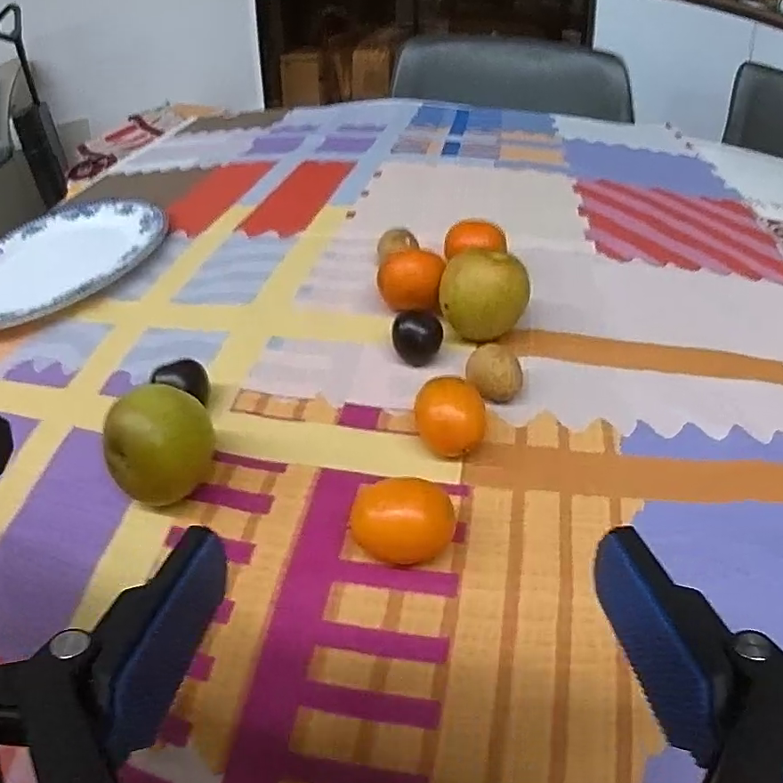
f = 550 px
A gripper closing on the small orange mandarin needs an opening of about 1.5 inches.
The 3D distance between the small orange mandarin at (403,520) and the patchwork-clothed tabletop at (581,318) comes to 7.3 inches.
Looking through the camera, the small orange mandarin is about 7.2 inches away.
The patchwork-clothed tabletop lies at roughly 12.3 inches from the camera.
